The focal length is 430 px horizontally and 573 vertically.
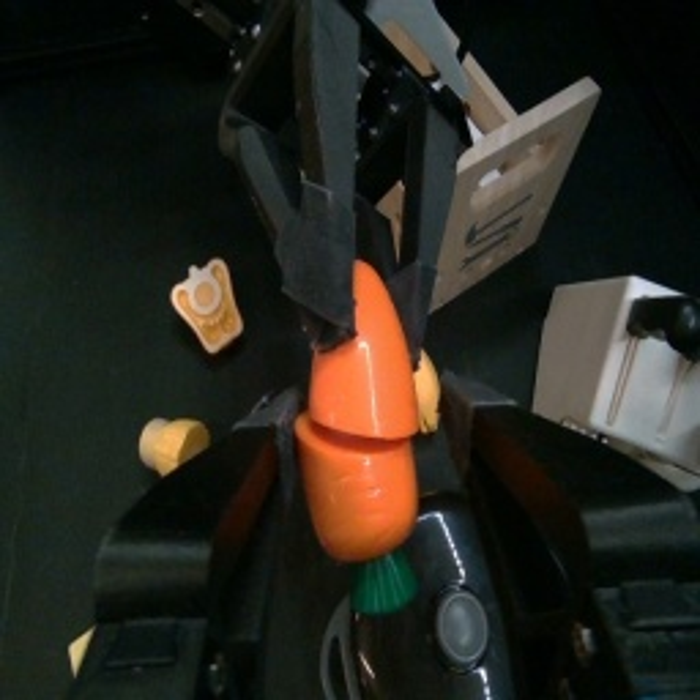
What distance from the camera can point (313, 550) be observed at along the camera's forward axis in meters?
0.315

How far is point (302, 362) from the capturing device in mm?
369

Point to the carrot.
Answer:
[365, 411]

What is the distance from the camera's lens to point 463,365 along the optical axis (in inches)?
14.62

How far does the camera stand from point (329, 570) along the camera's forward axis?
0.310m

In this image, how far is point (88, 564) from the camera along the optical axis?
0.309 m
